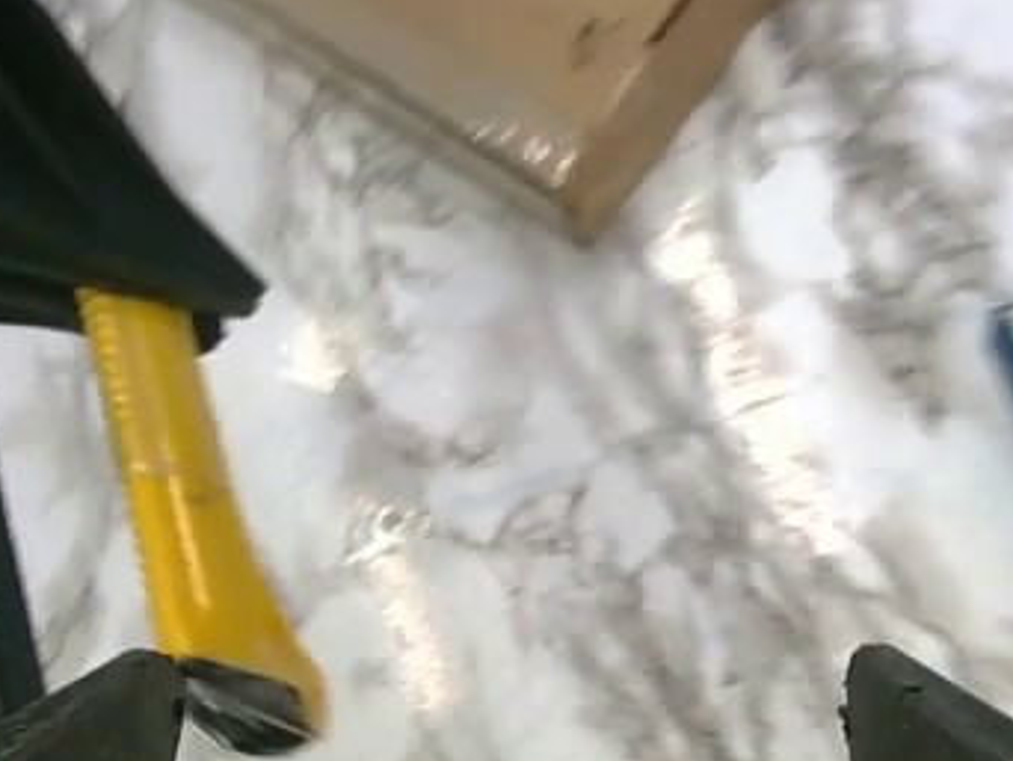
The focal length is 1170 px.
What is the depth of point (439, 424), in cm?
47.2
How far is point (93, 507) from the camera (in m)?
0.501
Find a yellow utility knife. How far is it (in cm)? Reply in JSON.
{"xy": [256, 685], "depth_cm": 21.7}
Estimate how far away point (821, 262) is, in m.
0.448
